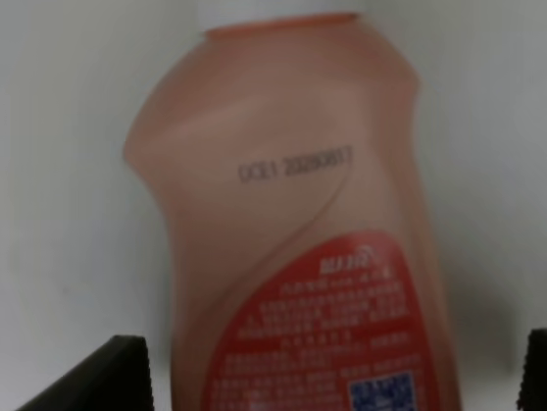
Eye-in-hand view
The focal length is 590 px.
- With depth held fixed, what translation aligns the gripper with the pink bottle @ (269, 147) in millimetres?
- Left 11 millimeters, up 49 millimeters
